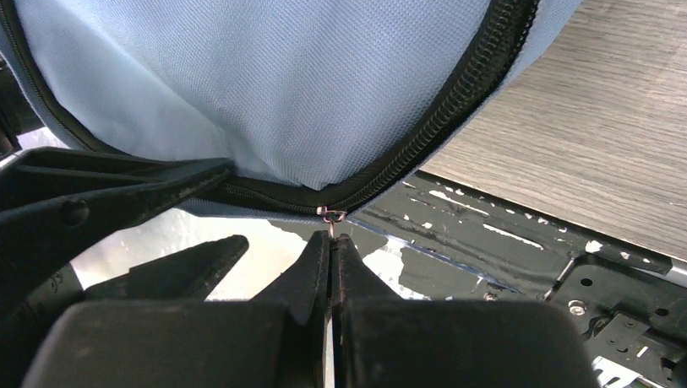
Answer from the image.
the spot at 531,280 depth from viewpoint - 251 millimetres
depth offset the spot at 677,371 relative to the spot at 130,163 - 53 millimetres
camera range to the spot at 491,266 - 262 millimetres
camera proximity the spot at 323,284 vs the spot at 536,80 - the spot at 323,284
the spot at 307,270 z distance from camera - 100 millimetres
real distance the spot at 323,284 to the spot at 536,80 - 169 millimetres
